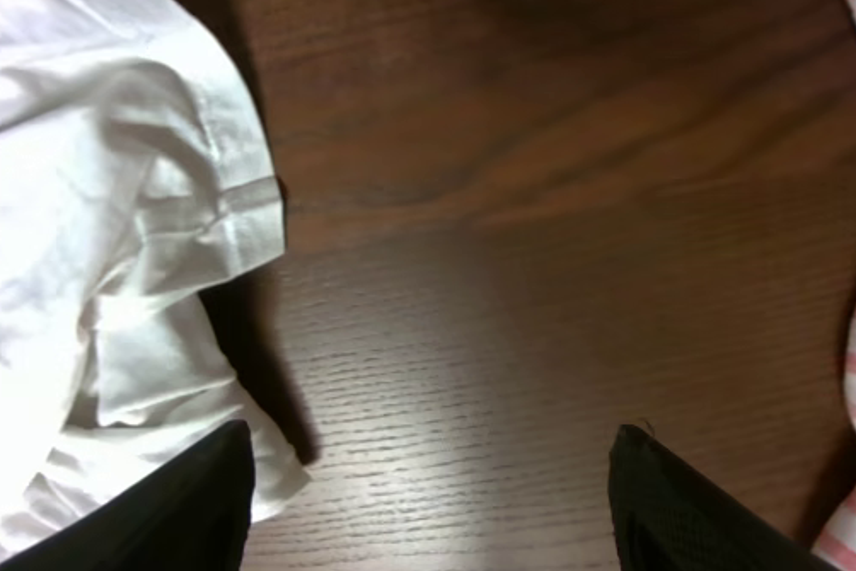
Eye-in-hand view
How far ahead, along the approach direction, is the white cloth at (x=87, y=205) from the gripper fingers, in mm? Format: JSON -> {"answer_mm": 144}
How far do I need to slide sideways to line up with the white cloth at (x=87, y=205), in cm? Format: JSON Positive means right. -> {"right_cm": -14.3}
